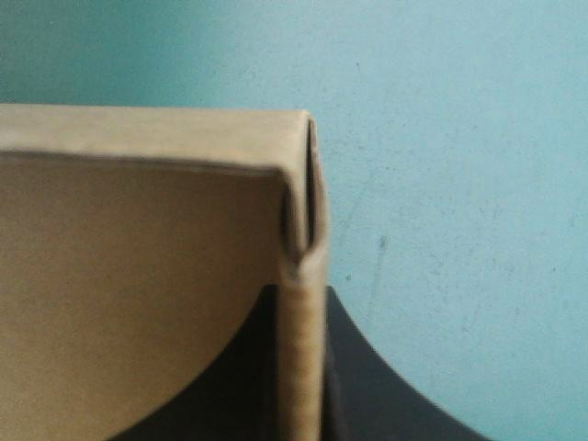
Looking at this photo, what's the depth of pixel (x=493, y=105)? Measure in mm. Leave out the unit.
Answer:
368
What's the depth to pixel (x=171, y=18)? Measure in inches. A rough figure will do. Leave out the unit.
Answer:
14
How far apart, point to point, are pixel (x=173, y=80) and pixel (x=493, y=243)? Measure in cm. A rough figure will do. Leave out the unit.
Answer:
28
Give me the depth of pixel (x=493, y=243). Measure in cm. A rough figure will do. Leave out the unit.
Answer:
35
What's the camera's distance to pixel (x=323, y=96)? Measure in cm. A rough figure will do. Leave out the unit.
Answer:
36
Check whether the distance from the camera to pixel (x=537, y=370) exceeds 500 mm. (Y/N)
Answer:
N
